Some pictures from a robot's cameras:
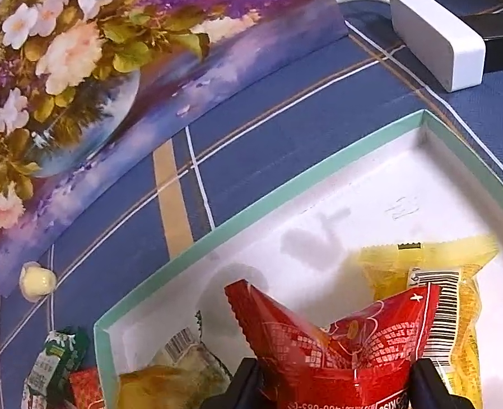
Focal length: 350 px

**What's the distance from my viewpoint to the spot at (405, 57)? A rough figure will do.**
271mm

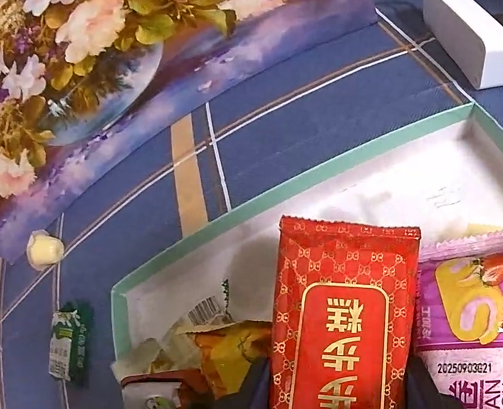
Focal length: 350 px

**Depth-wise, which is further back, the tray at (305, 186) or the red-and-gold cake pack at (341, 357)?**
the tray

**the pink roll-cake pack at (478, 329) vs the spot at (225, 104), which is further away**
the spot at (225, 104)

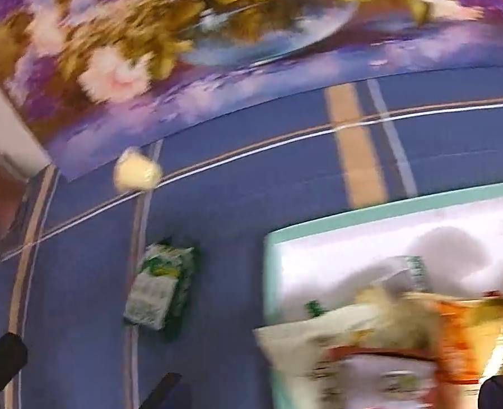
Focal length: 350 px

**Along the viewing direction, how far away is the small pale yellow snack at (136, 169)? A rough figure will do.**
330mm

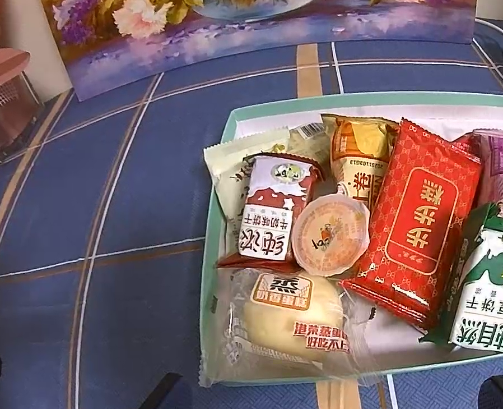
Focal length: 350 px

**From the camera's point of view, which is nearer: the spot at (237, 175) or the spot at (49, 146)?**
the spot at (237, 175)

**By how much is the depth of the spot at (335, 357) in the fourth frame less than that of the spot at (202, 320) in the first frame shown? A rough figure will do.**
78mm

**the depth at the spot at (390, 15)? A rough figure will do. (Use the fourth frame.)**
374mm

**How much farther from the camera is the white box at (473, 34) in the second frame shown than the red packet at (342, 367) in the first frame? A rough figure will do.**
102mm

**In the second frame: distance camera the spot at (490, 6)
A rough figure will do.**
259mm

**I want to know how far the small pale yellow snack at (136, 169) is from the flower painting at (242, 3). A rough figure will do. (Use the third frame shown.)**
183mm

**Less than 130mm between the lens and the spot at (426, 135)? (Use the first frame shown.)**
no

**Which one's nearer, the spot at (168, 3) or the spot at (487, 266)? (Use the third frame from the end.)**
the spot at (487, 266)

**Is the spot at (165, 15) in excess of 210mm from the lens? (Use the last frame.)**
yes

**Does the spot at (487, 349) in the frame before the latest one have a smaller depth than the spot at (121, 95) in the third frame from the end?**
yes

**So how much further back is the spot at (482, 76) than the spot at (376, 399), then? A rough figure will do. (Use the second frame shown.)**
108mm

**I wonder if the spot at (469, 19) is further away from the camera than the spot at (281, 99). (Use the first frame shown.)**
no

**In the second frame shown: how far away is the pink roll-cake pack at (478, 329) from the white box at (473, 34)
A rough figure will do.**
213mm

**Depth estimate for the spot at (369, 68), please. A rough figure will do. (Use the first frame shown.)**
282mm

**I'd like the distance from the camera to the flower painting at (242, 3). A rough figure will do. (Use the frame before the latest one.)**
278mm

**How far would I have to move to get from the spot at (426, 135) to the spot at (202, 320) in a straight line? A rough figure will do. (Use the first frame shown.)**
200mm

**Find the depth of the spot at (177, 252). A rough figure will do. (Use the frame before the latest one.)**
252mm

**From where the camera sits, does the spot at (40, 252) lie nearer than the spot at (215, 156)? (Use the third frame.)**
no

